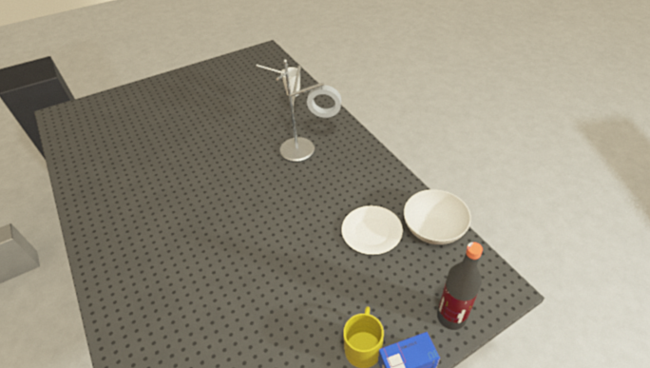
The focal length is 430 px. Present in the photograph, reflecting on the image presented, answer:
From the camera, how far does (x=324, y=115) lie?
4.688ft

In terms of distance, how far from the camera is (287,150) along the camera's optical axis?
1544 millimetres

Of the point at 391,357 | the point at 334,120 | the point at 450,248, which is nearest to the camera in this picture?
the point at 391,357

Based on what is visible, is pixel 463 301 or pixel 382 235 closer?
pixel 463 301

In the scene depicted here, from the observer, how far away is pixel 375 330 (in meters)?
1.036

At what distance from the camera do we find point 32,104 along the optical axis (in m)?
2.084

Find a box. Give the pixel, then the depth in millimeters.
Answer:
(408, 359), 951 millimeters

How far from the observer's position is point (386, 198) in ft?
4.536

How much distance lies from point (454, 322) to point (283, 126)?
96.0 cm

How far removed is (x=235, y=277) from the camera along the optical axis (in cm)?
121.5

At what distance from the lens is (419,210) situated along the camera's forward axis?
51.74 inches

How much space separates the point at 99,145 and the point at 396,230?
1134 millimetres

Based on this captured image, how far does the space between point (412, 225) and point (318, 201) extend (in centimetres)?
31.2

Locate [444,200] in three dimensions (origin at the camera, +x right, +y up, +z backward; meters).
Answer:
(0.369, -0.050, -1.309)

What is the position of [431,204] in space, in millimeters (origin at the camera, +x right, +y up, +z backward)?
(333, -65, -1320)

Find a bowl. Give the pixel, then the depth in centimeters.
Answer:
(437,217), 131.1 centimeters

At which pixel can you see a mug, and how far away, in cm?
[363,338], 106.3 cm

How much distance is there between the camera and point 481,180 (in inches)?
99.30

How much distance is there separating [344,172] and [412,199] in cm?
28.2

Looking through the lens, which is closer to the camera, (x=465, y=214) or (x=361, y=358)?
(x=361, y=358)
